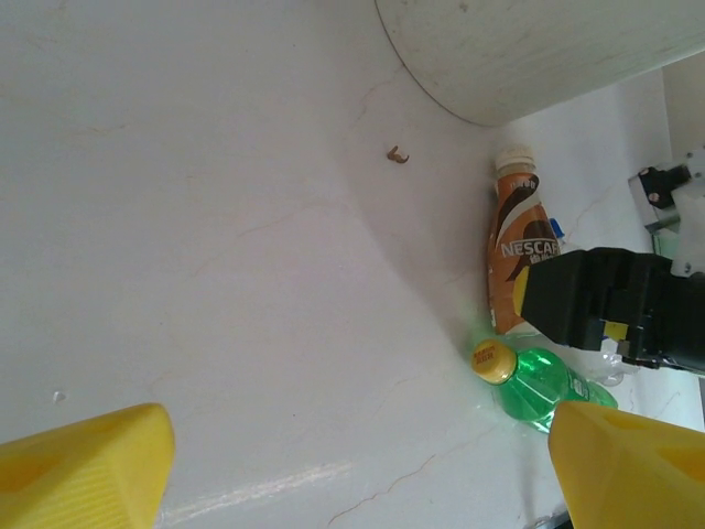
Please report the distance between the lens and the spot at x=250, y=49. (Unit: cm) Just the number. 28.0
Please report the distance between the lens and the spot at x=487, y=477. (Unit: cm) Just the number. 35.3
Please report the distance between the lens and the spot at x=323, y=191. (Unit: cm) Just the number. 29.8
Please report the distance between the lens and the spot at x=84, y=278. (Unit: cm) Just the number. 21.6
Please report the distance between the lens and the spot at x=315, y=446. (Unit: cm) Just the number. 27.4
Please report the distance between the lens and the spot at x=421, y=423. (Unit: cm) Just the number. 32.2
